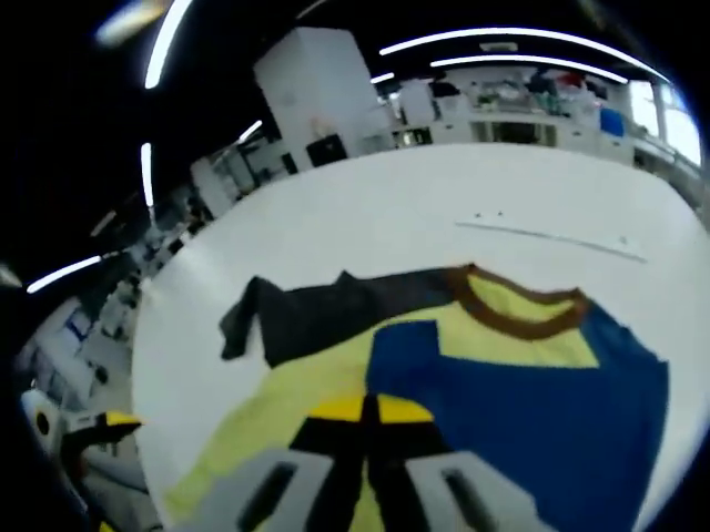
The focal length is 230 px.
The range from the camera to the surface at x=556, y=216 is 242 mm.
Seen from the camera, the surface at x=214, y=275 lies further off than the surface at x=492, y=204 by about 173 mm.
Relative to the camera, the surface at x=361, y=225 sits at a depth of 396 mm.
